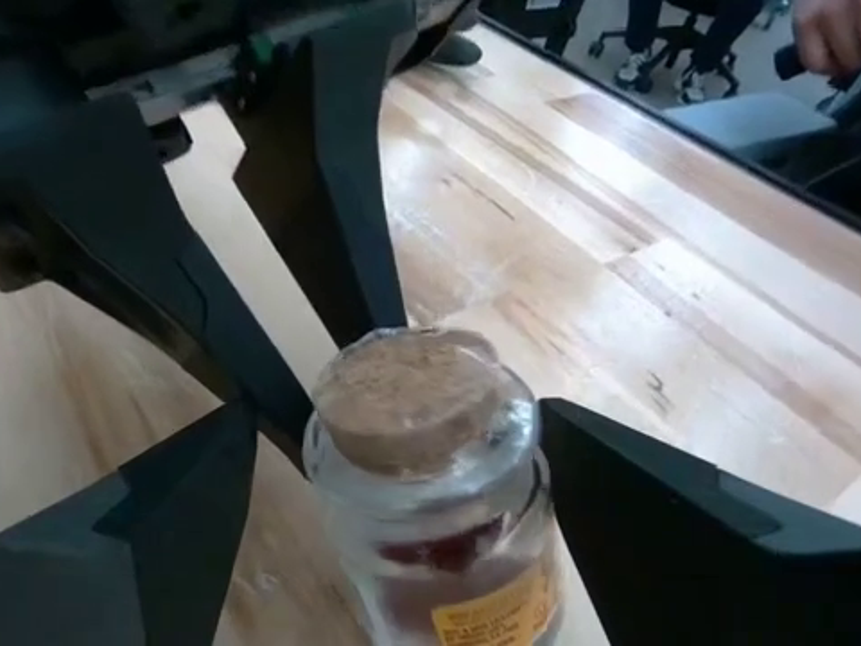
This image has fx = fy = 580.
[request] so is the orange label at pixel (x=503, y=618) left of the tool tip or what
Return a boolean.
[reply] False
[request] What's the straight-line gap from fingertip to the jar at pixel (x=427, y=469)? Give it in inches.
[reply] That's about 1.0 inches.
